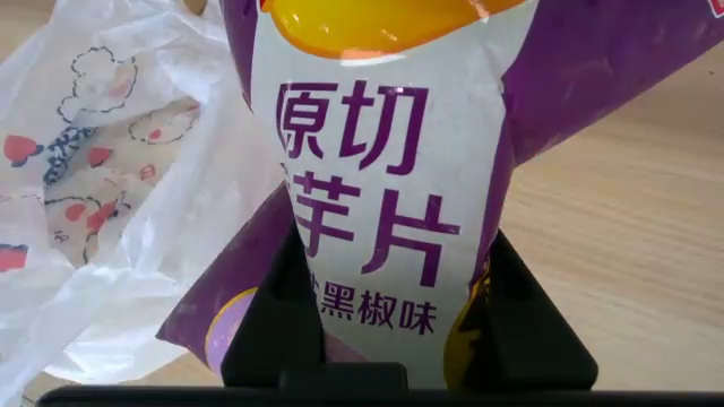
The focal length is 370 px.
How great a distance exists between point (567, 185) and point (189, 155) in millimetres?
279

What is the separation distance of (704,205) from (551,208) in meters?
0.112

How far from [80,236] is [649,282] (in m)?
0.441

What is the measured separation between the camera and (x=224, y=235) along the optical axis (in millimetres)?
207

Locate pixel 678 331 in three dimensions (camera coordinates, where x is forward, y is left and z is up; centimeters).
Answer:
(24.4, -21.3, -8.6)

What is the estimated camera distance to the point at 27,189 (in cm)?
32.0

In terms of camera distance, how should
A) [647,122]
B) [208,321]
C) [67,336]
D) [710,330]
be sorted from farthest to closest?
[647,122]
[710,330]
[67,336]
[208,321]

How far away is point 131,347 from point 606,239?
33.5 centimetres

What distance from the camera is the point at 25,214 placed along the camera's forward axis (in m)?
0.302

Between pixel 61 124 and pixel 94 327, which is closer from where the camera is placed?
pixel 94 327

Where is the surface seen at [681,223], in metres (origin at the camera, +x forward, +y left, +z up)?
(0.274, -0.241, -0.015)

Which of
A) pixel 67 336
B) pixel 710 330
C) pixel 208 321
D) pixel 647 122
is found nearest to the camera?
pixel 208 321

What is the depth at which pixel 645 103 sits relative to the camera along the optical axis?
322 millimetres

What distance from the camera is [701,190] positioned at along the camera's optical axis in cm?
28.3

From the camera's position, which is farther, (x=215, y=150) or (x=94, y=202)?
(x=94, y=202)

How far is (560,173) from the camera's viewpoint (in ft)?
0.990

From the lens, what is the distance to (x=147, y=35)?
34.1 cm

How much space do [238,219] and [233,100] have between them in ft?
0.258

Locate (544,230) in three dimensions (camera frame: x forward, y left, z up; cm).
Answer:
(28.2, -14.2, -2.0)

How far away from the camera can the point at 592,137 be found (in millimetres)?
313

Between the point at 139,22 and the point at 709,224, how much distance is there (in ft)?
1.639

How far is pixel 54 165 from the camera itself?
1.109 ft
